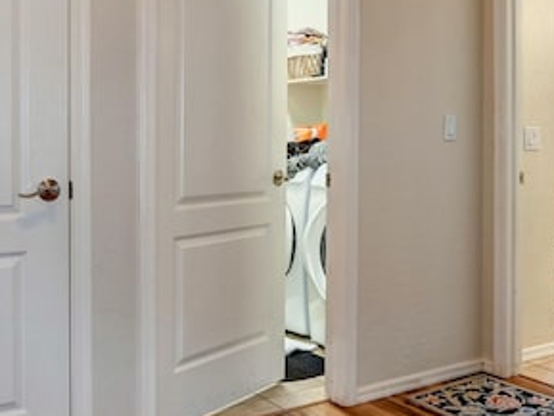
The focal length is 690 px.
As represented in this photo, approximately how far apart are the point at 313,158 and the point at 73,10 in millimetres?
1759

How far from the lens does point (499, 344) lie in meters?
3.25

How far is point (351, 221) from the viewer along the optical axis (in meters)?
2.83

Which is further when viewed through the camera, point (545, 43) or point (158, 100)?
point (545, 43)

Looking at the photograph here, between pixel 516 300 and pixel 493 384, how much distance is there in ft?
1.29

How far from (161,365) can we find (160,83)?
1.01 metres

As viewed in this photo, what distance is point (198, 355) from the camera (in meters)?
2.69

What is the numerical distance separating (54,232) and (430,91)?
1.74 metres

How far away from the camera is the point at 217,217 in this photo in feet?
8.90

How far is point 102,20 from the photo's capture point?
2.15 metres

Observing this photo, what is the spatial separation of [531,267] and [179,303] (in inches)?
71.6

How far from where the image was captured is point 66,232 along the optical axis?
85.4 inches

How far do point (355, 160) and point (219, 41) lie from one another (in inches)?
28.8

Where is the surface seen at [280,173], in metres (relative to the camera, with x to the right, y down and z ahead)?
(0.02, -0.15, 2.99)

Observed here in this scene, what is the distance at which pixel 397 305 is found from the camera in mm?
3017

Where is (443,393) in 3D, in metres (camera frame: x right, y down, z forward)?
(0.71, 0.78, 3.02)

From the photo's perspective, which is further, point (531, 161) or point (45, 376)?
point (531, 161)

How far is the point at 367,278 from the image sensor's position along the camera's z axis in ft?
9.52

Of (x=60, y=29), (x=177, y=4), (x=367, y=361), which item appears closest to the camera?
(x=60, y=29)

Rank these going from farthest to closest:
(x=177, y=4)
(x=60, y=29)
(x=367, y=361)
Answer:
(x=367, y=361)
(x=177, y=4)
(x=60, y=29)

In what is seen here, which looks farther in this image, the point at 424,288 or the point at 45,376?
the point at 424,288

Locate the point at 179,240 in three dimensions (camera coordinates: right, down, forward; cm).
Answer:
(-36, 12, 258)

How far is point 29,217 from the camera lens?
211 cm
